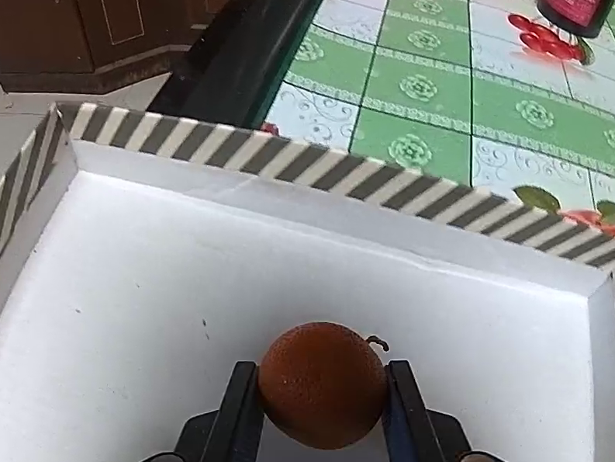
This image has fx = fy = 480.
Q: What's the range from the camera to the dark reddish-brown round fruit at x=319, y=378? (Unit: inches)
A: It's about 4.1 in away.
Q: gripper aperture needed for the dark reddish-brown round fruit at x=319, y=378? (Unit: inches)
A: I'd say 1.2 in.
